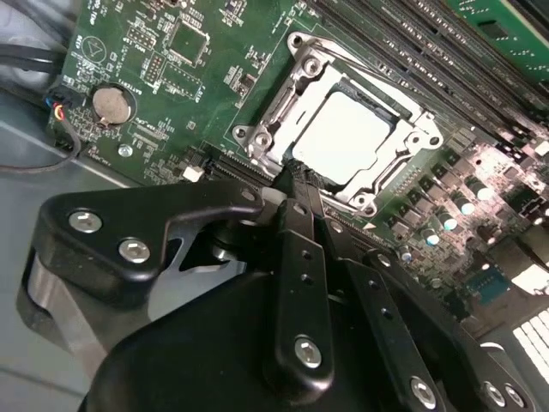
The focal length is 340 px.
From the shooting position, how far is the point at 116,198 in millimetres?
81

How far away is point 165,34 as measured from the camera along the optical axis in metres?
0.167

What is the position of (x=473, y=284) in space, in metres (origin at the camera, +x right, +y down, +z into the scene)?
(0.145, 0.058, 0.245)

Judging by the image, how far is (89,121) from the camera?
0.191 metres

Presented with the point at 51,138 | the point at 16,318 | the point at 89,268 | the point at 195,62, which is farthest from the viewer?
the point at 51,138

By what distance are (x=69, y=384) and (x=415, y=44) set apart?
0.663 feet

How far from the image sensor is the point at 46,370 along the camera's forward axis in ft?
0.376

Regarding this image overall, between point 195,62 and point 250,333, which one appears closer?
point 250,333

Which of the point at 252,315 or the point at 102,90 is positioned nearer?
the point at 252,315

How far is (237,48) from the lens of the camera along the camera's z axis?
0.555ft

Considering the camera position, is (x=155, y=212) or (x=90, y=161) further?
(x=90, y=161)

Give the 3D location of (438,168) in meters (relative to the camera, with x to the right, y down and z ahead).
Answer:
(0.098, -0.021, 0.200)

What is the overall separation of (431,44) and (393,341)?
148 millimetres

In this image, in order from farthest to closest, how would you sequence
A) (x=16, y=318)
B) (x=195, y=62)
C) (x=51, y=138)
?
(x=51, y=138), (x=195, y=62), (x=16, y=318)

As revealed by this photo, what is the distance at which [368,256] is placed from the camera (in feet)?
0.384

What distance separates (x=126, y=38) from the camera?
16.8 cm

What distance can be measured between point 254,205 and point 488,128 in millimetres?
149

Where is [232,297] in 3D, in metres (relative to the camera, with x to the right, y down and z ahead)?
(-0.009, 0.021, 0.076)

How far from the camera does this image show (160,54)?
0.172m

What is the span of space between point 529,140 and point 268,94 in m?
0.137

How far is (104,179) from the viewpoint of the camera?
0.199 meters

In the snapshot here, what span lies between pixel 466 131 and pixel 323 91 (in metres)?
0.085

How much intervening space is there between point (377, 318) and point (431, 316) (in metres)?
0.028
